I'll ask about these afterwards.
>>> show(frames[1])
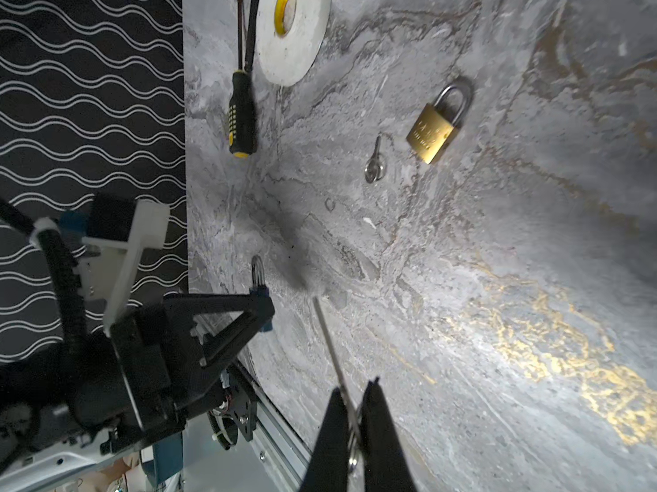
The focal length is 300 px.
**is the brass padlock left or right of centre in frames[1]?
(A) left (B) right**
(B)

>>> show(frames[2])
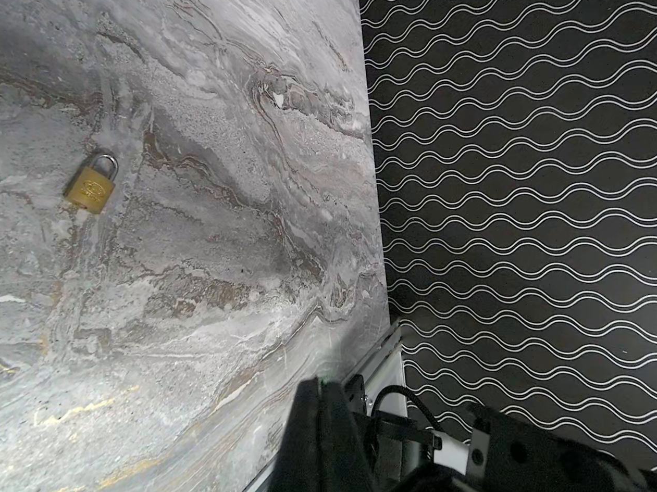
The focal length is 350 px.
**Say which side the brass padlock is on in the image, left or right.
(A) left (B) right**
(A)

